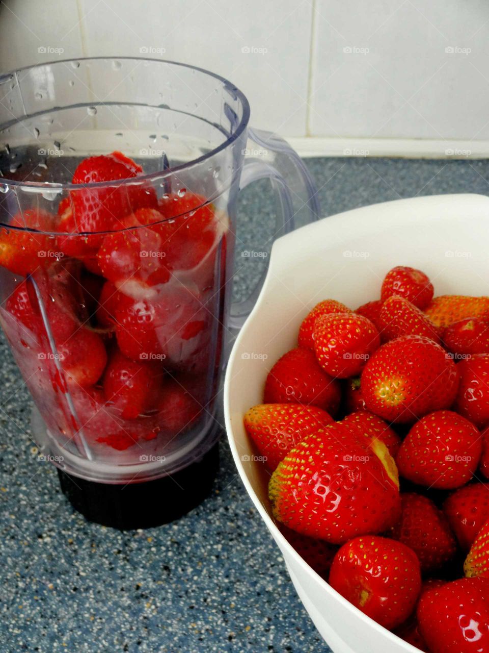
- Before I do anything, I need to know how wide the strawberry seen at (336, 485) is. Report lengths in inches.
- The strawberry seen at (336, 485) is approximately 2.0 in in width.
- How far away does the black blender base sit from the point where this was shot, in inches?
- The range from the camera to the black blender base is 20.9 in.
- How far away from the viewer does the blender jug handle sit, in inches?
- From where the picture was taken, the blender jug handle is about 21.7 in away.
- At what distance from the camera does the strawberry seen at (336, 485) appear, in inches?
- The camera's distance to the strawberry seen at (336, 485) comes out to 17.0 in.
